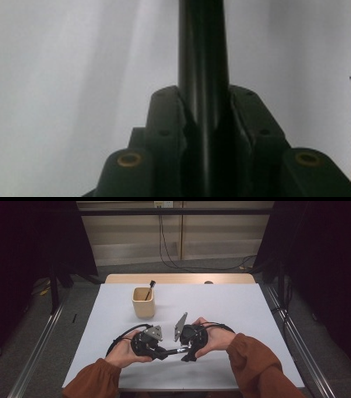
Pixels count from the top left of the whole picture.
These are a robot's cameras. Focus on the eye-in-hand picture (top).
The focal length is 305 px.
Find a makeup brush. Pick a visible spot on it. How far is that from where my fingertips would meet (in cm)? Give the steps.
Where the fingertips would meet: at (199, 112), depth: about 11.4 cm
Makeup brush: at (203, 98), depth: about 9.4 cm
Forward = object depth - fingertip depth = 9.4 - 11.4 = -2.0 cm
Right of the fingertips: about 0.0 cm
Down from the fingertips: about -0.5 cm
Distance = sqrt(forward^2 + right^2 + down^2) = sqrt((-2.0)^2 + 0.0^2 + (-0.5)^2) = 2.1 cm
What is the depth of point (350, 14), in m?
0.199
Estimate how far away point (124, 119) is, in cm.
15.9
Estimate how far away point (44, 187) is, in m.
0.143
